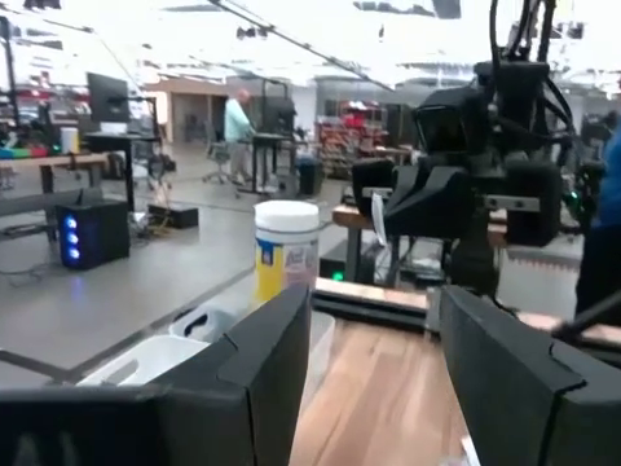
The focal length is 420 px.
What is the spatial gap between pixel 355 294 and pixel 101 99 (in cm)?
380.2

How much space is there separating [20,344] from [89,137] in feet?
6.87

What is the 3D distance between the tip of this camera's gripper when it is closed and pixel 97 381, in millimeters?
442

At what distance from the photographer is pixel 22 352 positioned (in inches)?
86.02

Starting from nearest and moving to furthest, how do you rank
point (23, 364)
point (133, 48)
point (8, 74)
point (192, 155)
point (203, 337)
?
point (203, 337) < point (23, 364) < point (8, 74) < point (133, 48) < point (192, 155)

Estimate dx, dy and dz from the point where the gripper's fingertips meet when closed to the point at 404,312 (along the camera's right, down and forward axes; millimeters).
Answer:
(159, 130, 670)

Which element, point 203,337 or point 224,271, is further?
point 224,271

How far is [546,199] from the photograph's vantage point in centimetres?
27.8

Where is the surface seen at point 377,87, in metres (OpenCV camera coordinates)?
(0.844, -1.826, 5.211)

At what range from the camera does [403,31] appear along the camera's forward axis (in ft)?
16.10

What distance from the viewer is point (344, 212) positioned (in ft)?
5.91

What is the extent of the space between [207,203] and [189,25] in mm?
2216

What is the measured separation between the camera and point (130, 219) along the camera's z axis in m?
4.03

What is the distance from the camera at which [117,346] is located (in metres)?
2.27

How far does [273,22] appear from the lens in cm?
523.5

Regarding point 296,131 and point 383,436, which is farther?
point 296,131

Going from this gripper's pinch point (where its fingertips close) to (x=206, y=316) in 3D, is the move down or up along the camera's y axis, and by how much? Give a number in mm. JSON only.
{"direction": "down", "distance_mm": 104}

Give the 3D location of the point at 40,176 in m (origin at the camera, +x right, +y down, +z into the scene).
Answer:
(-2.104, -0.440, 3.446)

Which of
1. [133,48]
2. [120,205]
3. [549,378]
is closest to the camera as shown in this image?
[549,378]

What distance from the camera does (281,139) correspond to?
5652 millimetres

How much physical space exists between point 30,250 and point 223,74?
10.200 feet

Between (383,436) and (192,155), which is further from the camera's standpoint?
(192,155)

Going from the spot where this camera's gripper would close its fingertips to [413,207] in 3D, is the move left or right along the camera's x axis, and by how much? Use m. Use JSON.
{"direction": "right", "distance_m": 0.057}

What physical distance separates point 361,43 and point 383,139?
46.30 inches

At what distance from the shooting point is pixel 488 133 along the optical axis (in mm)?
331

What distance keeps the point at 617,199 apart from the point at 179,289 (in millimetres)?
2628

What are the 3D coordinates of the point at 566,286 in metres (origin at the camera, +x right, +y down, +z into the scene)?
(1.952, 0.410, 3.026)
